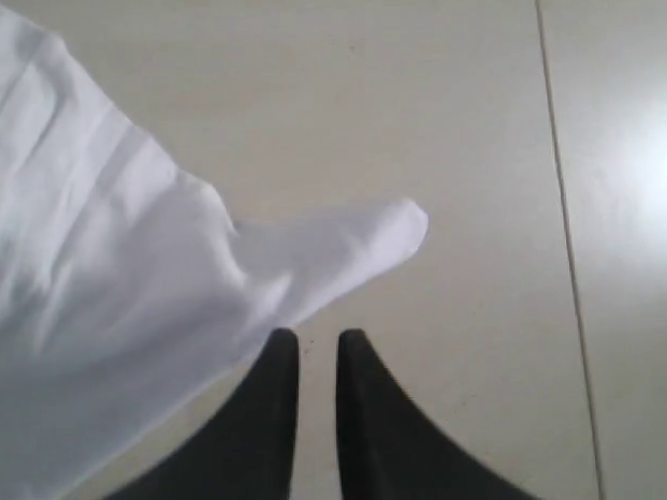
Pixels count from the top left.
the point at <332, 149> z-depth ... 26 cm
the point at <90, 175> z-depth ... 21 cm
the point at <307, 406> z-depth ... 8 cm
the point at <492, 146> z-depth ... 30 cm
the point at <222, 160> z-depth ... 23 cm
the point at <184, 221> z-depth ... 22 cm
